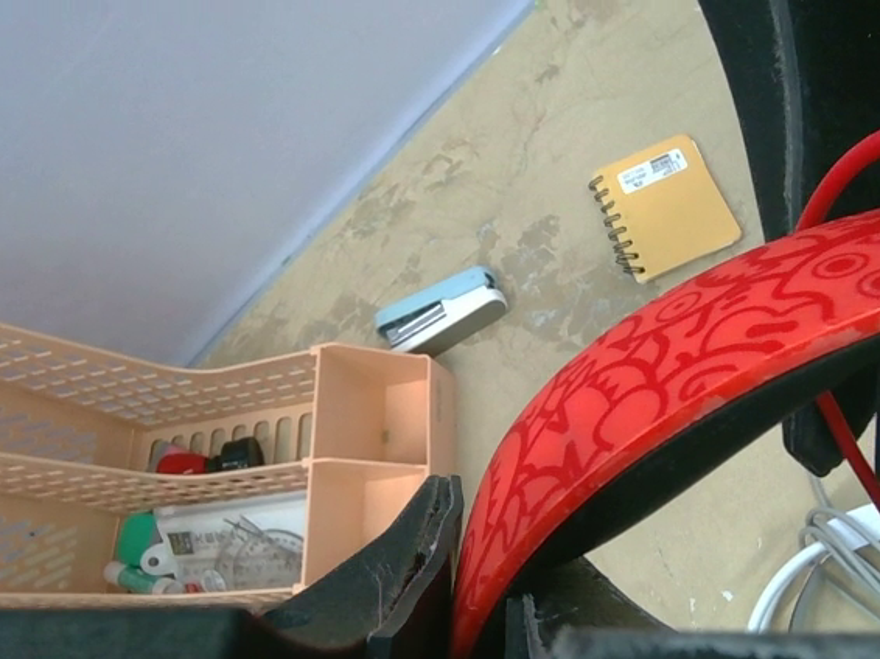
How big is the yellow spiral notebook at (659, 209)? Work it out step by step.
Physical size ≈ 8.3 cm
Edges: (608, 232), (714, 185)
Size in pixels = √((714 - 608)² + (232 - 185)²) = 116 px
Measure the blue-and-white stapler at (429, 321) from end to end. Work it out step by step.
Physical size ≈ 9.8 cm
Edges: (388, 341), (498, 290)
Size in pixels = √((498 - 388)² + (341 - 290)²) = 121 px
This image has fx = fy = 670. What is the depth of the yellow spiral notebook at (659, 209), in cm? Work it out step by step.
Distance from the camera = focal length · physical size / size in pixels = 670 · 8.3 / 116 = 47.9 cm
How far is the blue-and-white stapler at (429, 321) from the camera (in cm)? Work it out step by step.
Distance from the camera = focal length · physical size / size in pixels = 670 · 9.8 / 121 = 54.3 cm
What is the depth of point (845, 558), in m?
0.339
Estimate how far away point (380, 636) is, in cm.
6.4
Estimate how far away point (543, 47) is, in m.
0.606
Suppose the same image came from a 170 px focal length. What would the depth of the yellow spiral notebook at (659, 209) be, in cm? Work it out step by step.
Distance from the camera = focal length · physical size / size in pixels = 170 · 8.3 / 116 = 12.2 cm
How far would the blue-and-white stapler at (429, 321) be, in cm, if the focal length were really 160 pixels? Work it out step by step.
Distance from the camera = focal length · physical size / size in pixels = 160 · 9.8 / 121 = 13.0 cm
